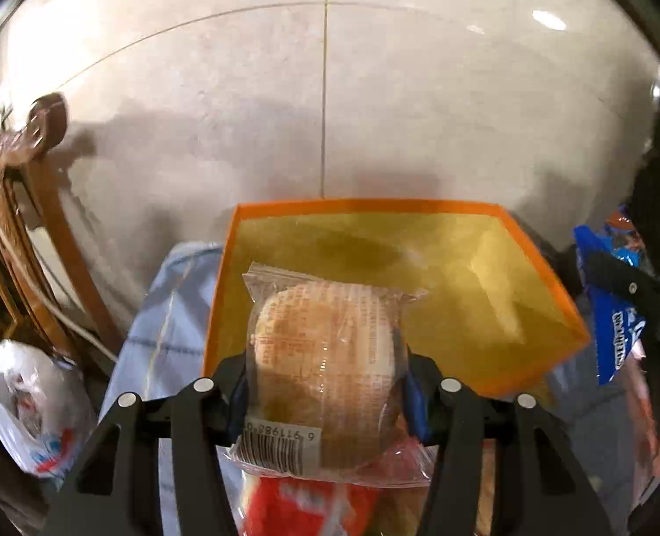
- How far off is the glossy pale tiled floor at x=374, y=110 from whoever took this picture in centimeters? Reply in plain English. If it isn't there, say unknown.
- The glossy pale tiled floor at x=374, y=110 has a depth from the camera of 24.6 cm.
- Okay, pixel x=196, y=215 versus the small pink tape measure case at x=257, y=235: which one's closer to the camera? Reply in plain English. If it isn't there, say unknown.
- unknown
